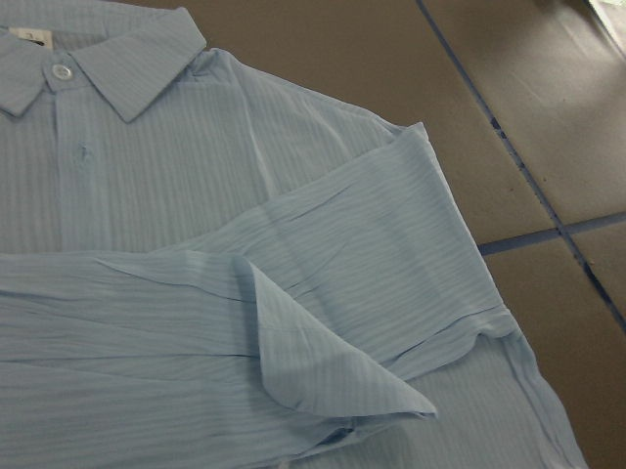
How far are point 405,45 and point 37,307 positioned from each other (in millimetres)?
421

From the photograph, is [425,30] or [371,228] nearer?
[371,228]

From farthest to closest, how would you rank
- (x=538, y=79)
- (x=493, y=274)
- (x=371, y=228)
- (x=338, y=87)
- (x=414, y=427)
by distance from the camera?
(x=538, y=79), (x=338, y=87), (x=493, y=274), (x=371, y=228), (x=414, y=427)

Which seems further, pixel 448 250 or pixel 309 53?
pixel 309 53

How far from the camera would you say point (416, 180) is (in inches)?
15.35

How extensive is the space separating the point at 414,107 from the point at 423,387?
0.870 ft

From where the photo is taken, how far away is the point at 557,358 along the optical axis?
34.9 cm

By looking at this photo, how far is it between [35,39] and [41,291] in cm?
19.3

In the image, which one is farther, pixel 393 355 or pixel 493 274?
pixel 493 274

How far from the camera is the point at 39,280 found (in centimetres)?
24.5

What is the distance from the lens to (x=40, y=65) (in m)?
0.310

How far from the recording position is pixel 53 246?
0.843 feet

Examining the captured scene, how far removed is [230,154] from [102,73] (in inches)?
4.23

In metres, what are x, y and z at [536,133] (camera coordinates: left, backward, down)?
(-0.240, -0.489, -0.112)

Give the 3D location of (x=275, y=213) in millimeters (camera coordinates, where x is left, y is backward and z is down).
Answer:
(27, -321, -17)

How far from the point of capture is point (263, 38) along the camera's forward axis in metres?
0.410

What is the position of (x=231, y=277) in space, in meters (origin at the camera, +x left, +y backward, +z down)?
(0.051, -0.284, 0.025)

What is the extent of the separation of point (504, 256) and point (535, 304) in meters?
0.045

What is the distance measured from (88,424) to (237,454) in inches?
2.95

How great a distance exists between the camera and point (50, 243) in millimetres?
258

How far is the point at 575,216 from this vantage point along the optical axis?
44.3 centimetres

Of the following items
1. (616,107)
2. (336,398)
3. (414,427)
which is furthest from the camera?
(616,107)

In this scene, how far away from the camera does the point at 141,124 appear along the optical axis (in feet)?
1.041
